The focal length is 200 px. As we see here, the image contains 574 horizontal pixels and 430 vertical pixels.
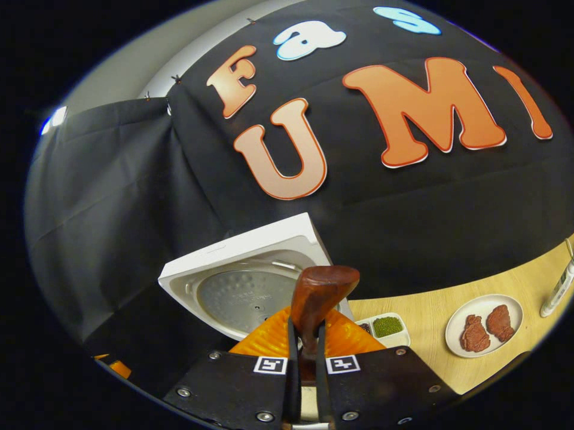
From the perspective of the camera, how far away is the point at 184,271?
0.640 ft

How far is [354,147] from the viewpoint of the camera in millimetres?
448

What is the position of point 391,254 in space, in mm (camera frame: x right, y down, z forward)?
(320, 137, 519)

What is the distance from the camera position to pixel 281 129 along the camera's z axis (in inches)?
20.63

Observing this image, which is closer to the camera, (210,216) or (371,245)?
(371,245)

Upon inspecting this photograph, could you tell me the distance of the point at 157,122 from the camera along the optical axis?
70.1cm

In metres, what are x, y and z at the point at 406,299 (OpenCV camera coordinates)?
(0.343, 0.281, 0.430)

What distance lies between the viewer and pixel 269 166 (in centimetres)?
59.4

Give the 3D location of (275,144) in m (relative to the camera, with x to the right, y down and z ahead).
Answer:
(-0.039, -0.244, 0.554)

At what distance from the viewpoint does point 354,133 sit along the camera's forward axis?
0.43 m

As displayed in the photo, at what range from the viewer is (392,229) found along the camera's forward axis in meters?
0.49

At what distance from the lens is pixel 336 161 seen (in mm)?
486

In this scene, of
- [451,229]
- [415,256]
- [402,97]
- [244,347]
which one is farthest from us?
[415,256]

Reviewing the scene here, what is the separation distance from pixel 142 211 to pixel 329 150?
2.739ft

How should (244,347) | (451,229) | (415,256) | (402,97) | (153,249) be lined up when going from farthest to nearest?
(153,249), (415,256), (451,229), (402,97), (244,347)

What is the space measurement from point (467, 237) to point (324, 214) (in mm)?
448

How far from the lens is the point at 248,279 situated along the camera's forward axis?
0.696ft

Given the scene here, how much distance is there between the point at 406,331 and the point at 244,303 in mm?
386

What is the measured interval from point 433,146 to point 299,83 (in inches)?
16.04

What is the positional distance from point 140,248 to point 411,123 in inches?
43.32

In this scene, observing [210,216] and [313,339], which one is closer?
[313,339]

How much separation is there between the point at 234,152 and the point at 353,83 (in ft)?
1.55

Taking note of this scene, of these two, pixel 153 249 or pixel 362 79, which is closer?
pixel 362 79
